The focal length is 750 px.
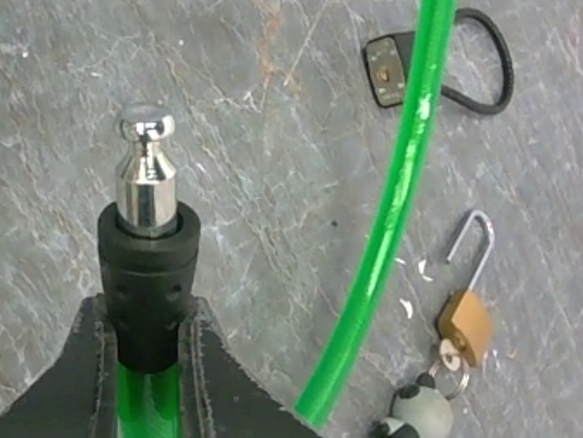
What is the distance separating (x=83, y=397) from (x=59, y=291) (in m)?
0.15

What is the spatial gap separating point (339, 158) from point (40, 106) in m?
0.15

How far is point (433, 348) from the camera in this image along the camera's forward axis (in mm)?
378

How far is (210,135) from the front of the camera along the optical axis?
29.6cm

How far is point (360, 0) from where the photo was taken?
383 millimetres

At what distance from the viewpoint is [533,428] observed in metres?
0.43

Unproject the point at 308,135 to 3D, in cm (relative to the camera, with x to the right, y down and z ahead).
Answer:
(0.6, -3.7, 33.8)

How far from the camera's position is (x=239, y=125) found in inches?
12.13

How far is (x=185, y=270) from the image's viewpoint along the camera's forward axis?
117mm

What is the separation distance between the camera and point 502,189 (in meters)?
0.45

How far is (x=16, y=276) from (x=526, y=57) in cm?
37.5

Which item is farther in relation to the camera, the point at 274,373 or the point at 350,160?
the point at 350,160

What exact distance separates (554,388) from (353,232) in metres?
0.18

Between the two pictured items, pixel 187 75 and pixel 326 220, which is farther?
pixel 326 220

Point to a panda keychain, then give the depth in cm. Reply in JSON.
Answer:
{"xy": [417, 418], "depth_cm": 33.8}

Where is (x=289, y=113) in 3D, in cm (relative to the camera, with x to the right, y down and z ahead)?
(-0.2, -4.6, 33.2)

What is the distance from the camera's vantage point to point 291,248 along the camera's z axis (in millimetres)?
319

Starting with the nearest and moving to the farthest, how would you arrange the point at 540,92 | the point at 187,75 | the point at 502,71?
1. the point at 187,75
2. the point at 502,71
3. the point at 540,92
